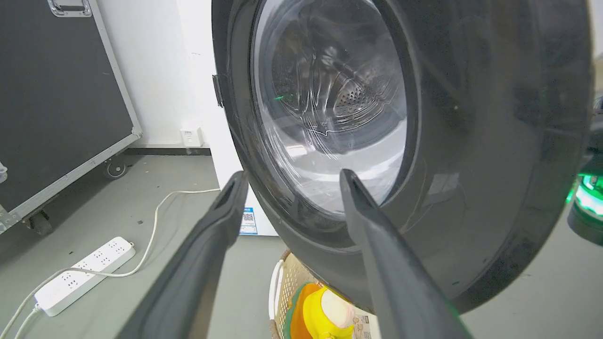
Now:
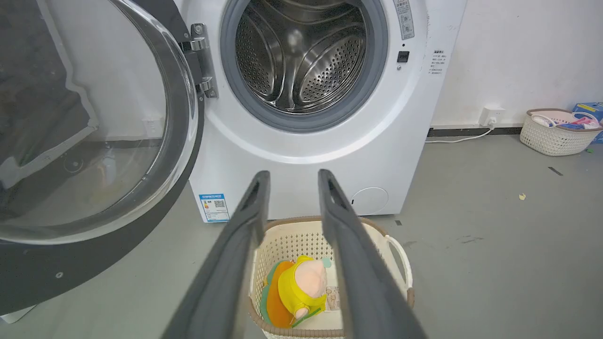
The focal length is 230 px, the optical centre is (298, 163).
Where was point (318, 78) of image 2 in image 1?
[351, 94]
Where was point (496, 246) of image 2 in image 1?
[547, 284]
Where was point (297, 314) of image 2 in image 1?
out of view
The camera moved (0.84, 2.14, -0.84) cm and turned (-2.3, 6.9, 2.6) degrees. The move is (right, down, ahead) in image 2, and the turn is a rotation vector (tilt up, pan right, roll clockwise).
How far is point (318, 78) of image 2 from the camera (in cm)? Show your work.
In image 1: (351, 94)
Lens distortion: small
Without the rotation = (351, 94) rotated by (2.3, -6.9, -2.6) degrees = (320, 84)
Disparity in y = 84 - 78 = 6 px, too small to triangulate
Depth by eye ≈ 83.8 cm
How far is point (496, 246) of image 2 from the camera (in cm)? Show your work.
In image 1: (547, 284)
Lens distortion: too large to triangulate
Depth by eye ≈ 63.8 cm
